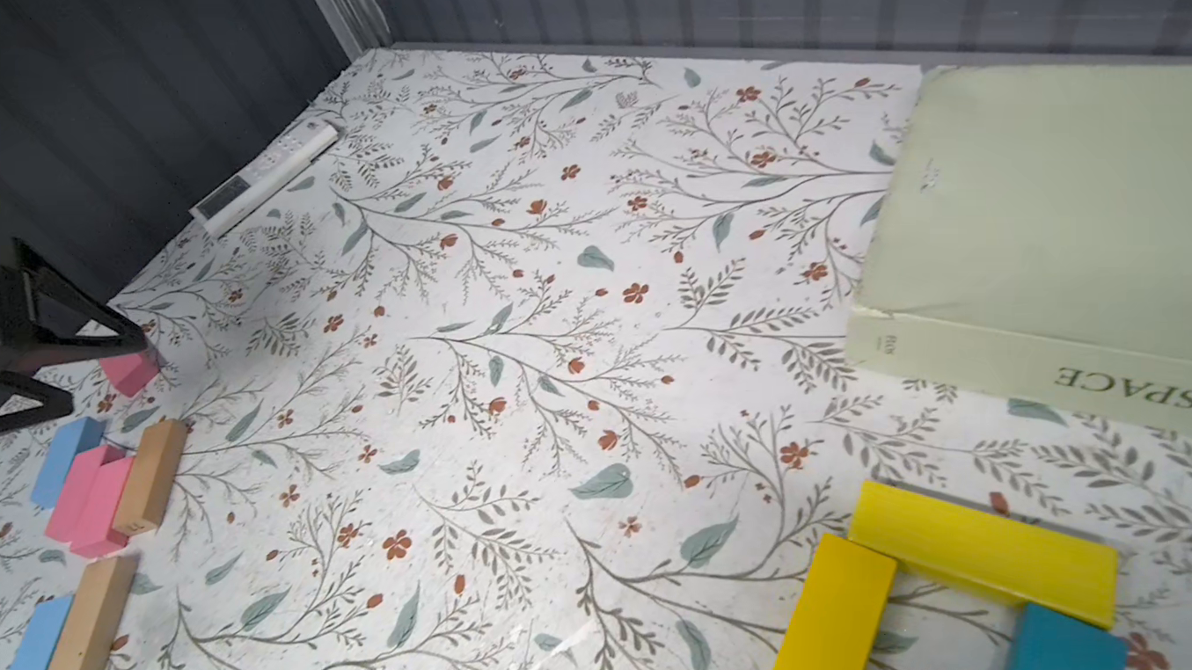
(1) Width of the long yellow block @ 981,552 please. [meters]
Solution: 0.030
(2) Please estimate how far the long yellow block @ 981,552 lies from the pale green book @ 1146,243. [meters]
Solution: 0.147
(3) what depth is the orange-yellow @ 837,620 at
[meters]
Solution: 0.235
